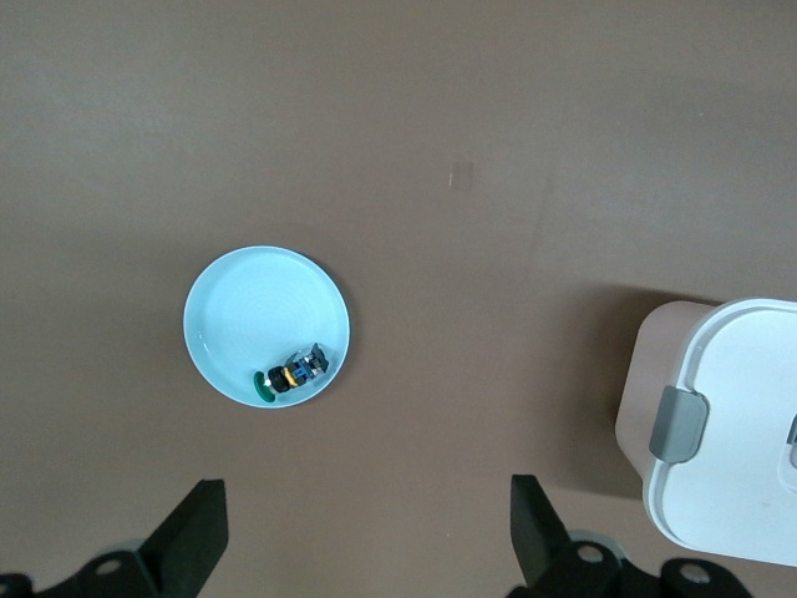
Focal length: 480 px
Prompt: Forward gap along the approach axis between gripper tips and the blue plate at [242, 310]? In inches, please.
Response: 15.4

Prompt: My fingers vs the blue plate at [242, 310]: how far apart, left to right? In inches, please. Positive means right.
Response: -6.8

